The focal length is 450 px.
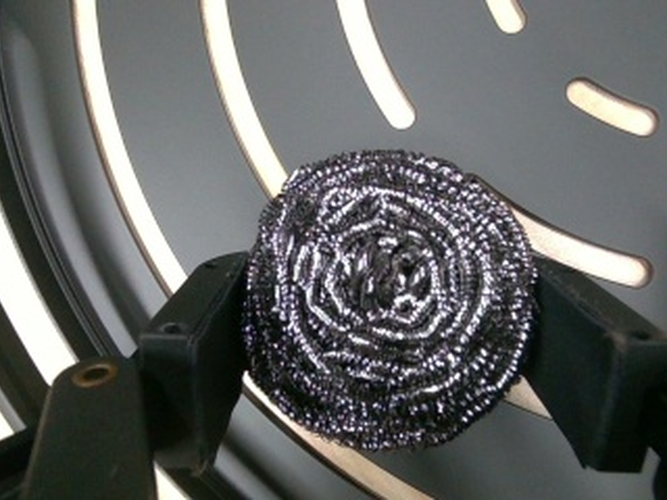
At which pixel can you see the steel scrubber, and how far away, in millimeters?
(388, 292), 69 millimeters

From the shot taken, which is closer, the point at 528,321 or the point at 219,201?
the point at 528,321

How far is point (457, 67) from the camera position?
0.125m

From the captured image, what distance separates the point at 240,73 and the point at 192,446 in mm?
104

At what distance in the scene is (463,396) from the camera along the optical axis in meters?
0.070

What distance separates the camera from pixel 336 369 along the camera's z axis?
6.9 centimetres

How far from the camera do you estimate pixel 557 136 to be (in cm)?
12.2

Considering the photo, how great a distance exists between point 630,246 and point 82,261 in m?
0.153

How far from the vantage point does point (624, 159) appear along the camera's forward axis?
12.0cm

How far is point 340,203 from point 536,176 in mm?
73

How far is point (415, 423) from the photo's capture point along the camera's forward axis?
0.071 metres

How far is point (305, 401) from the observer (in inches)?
2.85

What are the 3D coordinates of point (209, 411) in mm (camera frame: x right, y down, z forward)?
(-19, 24, 68)

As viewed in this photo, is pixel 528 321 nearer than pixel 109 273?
Yes

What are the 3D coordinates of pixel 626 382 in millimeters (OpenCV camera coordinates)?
(39, 18, 60)

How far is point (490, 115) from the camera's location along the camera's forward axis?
0.406 ft
